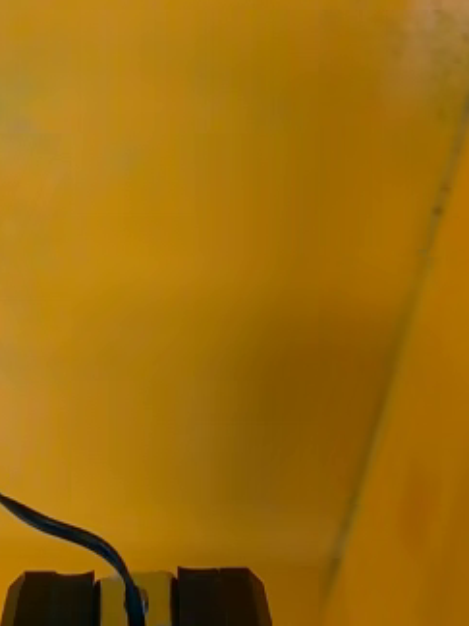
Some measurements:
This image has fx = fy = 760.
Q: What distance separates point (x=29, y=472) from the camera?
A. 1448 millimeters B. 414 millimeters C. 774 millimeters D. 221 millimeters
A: D.
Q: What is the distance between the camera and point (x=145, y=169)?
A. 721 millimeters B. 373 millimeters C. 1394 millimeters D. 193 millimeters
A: D.
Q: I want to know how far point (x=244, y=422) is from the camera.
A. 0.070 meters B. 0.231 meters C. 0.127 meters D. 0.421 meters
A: B.
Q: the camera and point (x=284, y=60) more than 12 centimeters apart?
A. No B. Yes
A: B.
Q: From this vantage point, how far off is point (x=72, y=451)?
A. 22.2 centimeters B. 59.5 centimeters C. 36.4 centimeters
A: A.
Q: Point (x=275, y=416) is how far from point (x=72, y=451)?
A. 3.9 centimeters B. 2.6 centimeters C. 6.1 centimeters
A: C.
